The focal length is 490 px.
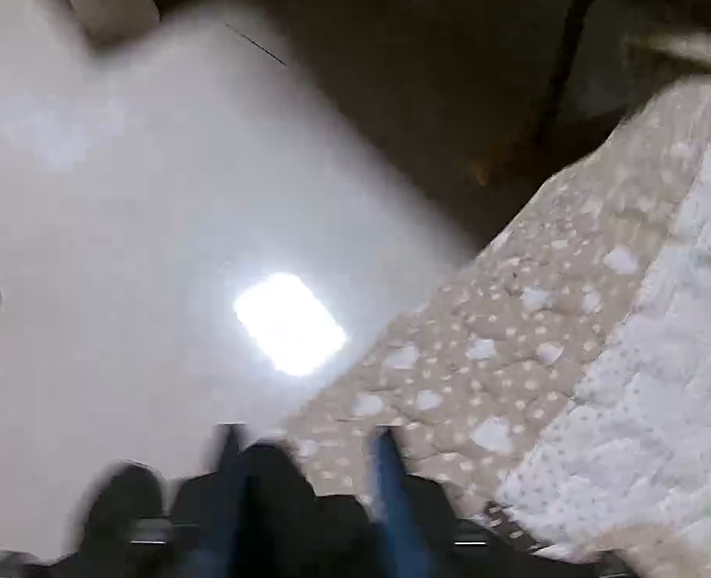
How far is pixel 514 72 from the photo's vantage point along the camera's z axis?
72.4cm

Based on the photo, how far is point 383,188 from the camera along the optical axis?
621 millimetres

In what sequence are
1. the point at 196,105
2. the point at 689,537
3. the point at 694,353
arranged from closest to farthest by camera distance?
the point at 689,537, the point at 694,353, the point at 196,105

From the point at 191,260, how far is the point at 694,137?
0.541m

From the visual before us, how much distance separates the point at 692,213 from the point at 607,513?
0.452 feet

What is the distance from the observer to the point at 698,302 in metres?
0.163

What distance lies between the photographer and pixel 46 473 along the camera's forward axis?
1.547ft

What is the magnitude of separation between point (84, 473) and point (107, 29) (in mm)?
815

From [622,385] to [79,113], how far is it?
2.808ft

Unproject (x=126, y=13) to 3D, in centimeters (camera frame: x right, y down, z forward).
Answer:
(-42.7, -54.5, 75.5)

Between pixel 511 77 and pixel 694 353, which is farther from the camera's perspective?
pixel 511 77

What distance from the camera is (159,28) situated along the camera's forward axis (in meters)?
0.784

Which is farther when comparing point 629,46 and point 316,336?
point 316,336

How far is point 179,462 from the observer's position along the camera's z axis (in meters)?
0.485

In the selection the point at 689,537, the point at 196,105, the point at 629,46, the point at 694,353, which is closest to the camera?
the point at 689,537

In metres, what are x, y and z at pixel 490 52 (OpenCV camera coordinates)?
(0.240, -0.407, 0.744)

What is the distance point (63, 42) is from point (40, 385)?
74.7cm

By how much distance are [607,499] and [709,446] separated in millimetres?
50

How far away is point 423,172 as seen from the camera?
0.633m

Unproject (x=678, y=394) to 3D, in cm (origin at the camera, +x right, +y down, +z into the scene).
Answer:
(12.1, 3.7, 14.8)

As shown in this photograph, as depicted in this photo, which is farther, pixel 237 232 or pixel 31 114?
pixel 31 114

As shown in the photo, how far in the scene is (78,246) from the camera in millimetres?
592

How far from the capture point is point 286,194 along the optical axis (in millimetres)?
618
